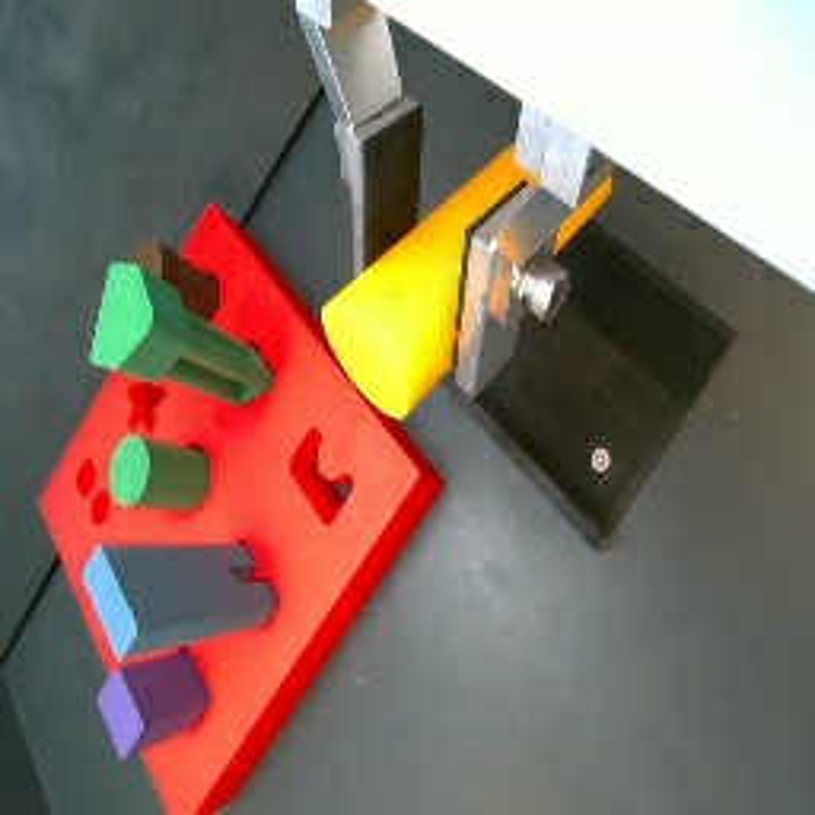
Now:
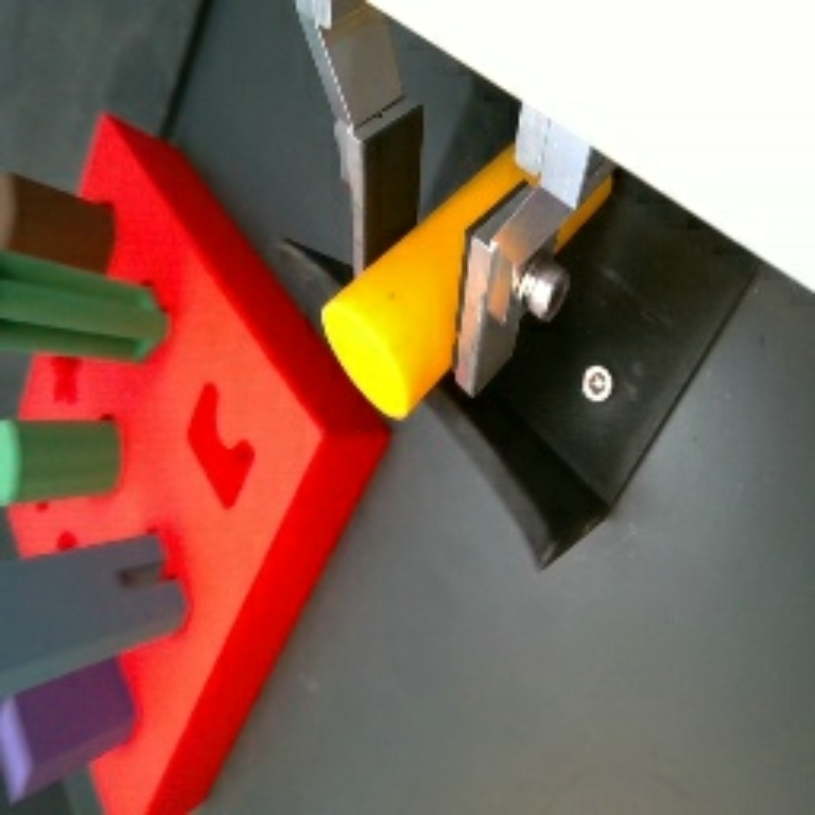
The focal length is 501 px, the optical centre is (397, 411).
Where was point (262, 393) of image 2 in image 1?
[365, 440]
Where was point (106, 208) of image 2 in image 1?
[212, 278]
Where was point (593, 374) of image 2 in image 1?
[598, 454]
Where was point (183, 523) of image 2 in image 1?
[276, 537]
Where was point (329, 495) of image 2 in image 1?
[404, 522]
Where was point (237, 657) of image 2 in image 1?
[313, 648]
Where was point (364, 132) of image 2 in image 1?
moved
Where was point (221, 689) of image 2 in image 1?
[293, 677]
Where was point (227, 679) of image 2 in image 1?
[300, 668]
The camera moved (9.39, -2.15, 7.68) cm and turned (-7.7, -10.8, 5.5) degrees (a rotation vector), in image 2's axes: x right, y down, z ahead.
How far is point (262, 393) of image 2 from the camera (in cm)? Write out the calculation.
Match in image 1: (365, 440)
Lens distortion: small
With the camera's turn undone = (365, 440) rotated by (7.7, 10.8, -5.5) degrees = (460, 371)
Disparity in x = 460 - 262 = 198 px
Pixels from centre = 460 - 397 = 63 px
Depth = (focal length · move right - pixels from centre · move ahead) / disparity = (501 · 9.39 - 63 · 7.68) / 198 = (4704.39 - 483.84) / 198 = 4220.55 / 198 = 21.3 cm
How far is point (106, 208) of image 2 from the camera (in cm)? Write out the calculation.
Match in image 1: (212, 278)
Lens distortion: small, but non-square pixels can throw off triangulation
Estimated depth ≈ 28.1 cm
